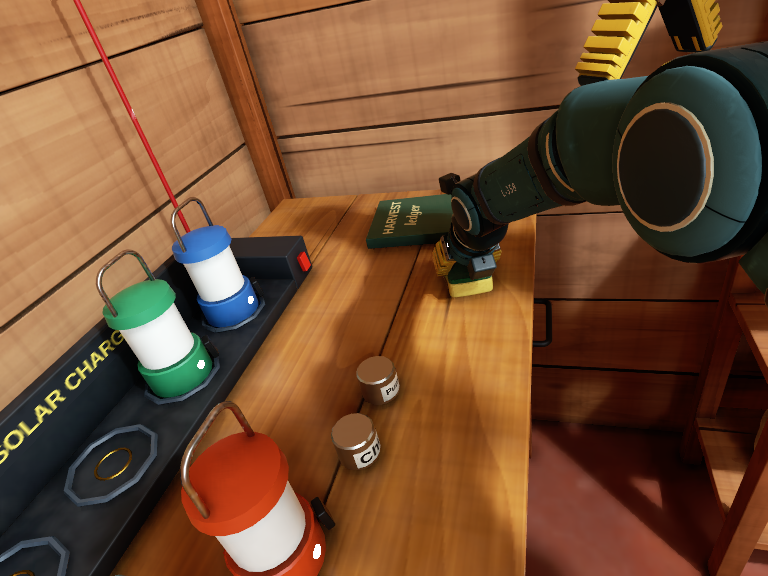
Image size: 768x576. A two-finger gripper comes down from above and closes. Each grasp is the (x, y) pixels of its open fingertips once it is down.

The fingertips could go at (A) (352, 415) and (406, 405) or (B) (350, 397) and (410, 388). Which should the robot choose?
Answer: B

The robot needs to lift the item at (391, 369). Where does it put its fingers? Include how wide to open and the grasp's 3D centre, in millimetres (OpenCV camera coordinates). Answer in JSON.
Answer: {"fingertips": [[353, 394], [406, 379]], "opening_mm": 68, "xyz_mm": [-5, 123, 592]}

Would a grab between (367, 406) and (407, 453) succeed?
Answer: No

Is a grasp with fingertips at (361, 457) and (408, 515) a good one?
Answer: No

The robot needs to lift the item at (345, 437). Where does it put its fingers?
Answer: [[329, 460], [387, 436]]

